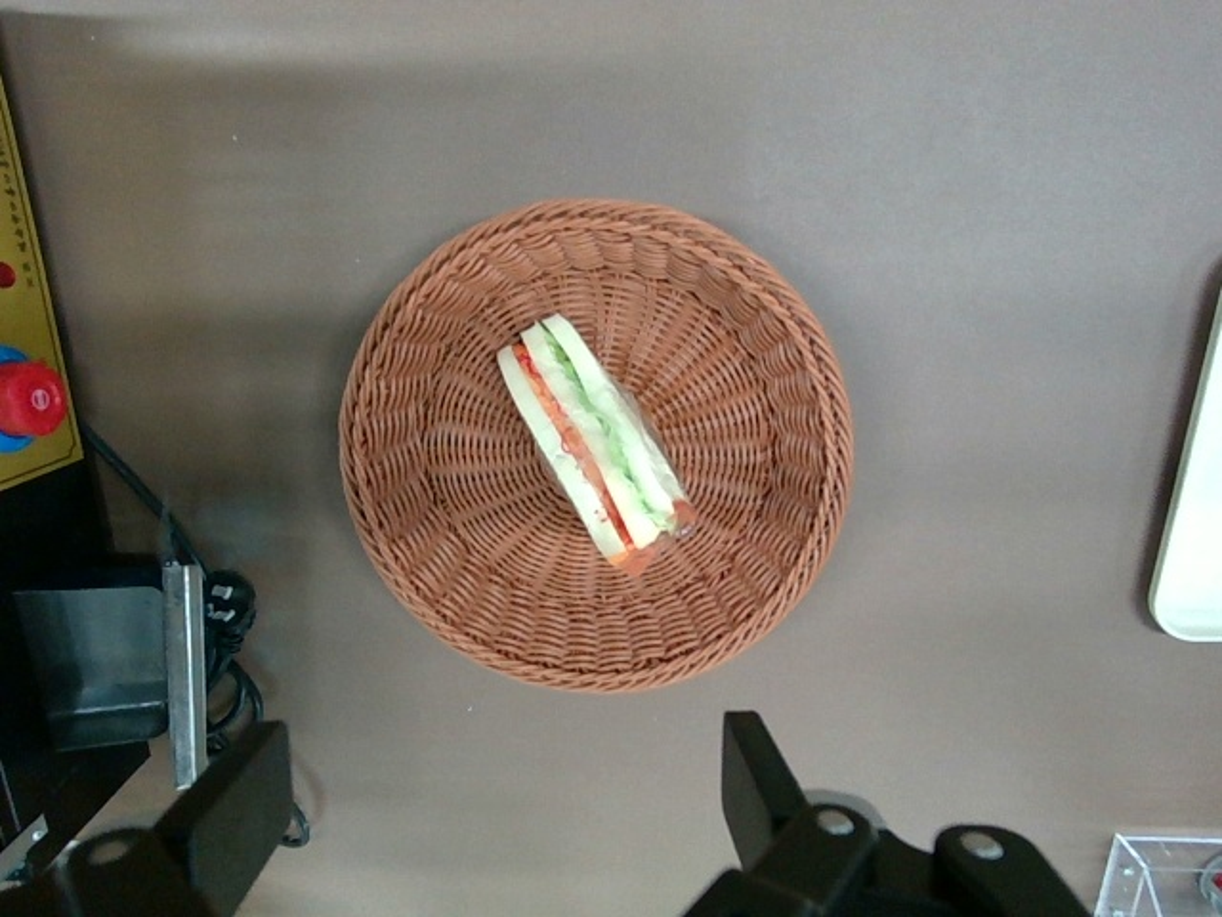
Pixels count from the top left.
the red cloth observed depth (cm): Not in view.
pixel of the sandwich: (594,444)
basket pixel: (440,575)
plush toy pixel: Can't see any plush toy.
